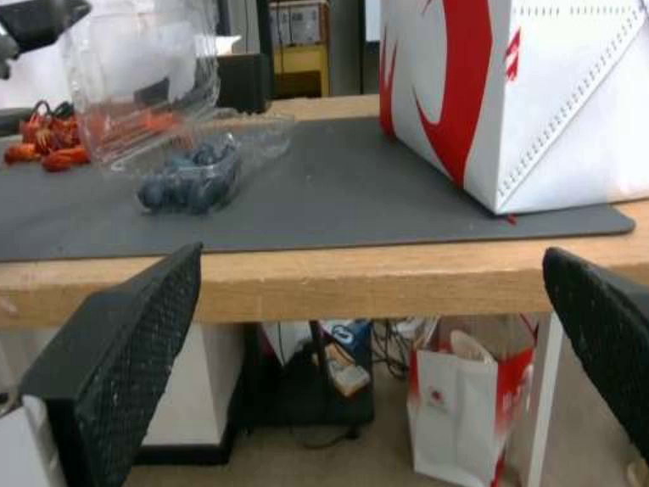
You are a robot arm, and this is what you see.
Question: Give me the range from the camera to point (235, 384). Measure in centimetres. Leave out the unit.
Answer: 129.9

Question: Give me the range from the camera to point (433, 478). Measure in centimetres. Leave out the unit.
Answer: 108.5

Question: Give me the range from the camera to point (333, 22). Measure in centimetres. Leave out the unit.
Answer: 260.2

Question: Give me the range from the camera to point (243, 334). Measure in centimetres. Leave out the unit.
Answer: 143.2

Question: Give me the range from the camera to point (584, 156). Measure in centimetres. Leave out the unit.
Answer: 26.7

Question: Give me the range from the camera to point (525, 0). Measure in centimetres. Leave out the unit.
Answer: 23.7

